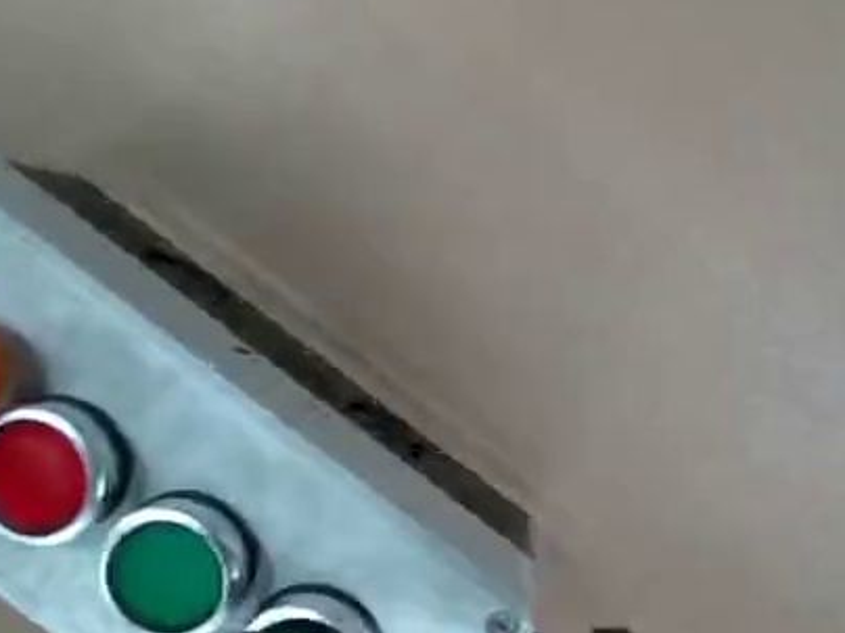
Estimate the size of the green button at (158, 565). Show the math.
True size ~ 2.2 cm
Edge pixels: (138, 529), (194, 627)
Apparent size = sqrt((194 - 138)**2 + (627 - 529)**2) = 113 px
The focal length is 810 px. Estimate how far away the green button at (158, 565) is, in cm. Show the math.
Distance from the camera = focal length * true size / apparent size = 810 * 2.2 / 113 = 15.8 cm
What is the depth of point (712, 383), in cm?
22.7
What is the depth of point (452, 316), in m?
0.23
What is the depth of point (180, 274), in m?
0.22
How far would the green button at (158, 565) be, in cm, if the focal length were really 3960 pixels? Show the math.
Distance from the camera = focal length * true size / apparent size = 3960 * 2.2 / 113 = 77.1 cm
